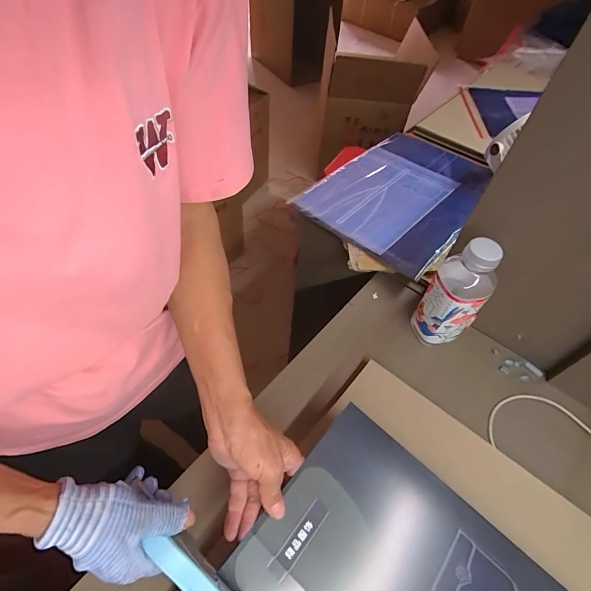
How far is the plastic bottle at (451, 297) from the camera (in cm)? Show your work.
Opposite edges: (493, 240), (422, 343)
True size ~ 17.3 cm
Size in pixels = sqrt((493 - 422)**2 + (343 - 240)**2) = 125 px
Focal length ~ 350 px
Distance = focal length * true size / size in pixels = 350 * 17.3 / 125 = 48.4 cm
